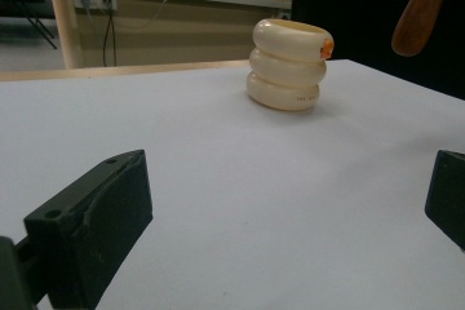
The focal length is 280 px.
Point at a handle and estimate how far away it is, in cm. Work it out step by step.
Position in the image: (419, 17)
Endpoints: (400, 19), (430, 32)
Span in pixels = √((430 - 400)² + (32 - 19)²) = 33 px
Real span ≈ 2.8 cm
Depth = focal length · real span / span in pixels = 280 · 2.8 / 33 = 23.8 cm
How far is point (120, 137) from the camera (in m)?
0.26
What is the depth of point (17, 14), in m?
2.66
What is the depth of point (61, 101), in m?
0.30
